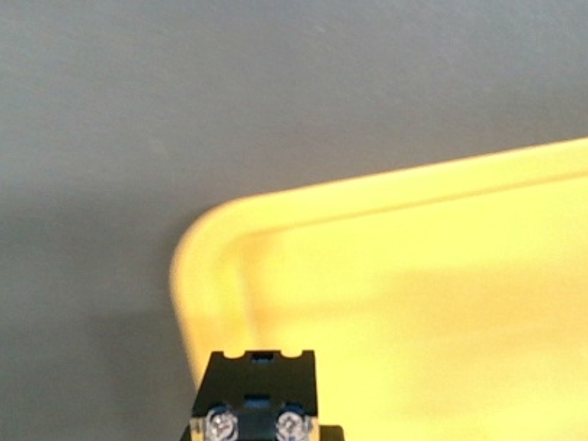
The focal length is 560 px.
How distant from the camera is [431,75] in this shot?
0.25 metres

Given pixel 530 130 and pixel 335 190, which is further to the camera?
pixel 530 130

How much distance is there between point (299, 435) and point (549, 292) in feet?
0.66

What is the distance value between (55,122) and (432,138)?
16.5 centimetres

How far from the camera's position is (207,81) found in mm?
243

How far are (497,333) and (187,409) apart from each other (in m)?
0.17

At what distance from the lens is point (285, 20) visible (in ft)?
0.79

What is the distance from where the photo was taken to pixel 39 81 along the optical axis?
23.8cm

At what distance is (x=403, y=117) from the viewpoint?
0.829ft

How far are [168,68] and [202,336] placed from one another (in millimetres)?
115

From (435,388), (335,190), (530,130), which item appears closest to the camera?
(335,190)

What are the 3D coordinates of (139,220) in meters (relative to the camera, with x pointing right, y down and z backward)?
(-0.071, 0.000, -0.256)

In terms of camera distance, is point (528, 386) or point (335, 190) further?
point (528, 386)

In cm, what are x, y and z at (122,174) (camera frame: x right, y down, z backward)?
(-7.6, -2.0, -25.0)

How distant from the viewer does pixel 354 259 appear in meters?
0.27

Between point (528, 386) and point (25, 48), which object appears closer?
point (25, 48)

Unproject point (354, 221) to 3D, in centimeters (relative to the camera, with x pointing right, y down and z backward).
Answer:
(2.8, 0.1, -26.2)

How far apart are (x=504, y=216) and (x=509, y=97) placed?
54 millimetres

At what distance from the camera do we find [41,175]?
0.815 feet

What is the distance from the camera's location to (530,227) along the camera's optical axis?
0.27m

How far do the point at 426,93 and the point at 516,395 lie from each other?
0.549 feet

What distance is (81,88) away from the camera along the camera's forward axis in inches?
9.46

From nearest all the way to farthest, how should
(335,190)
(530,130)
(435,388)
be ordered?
(335,190) → (530,130) → (435,388)
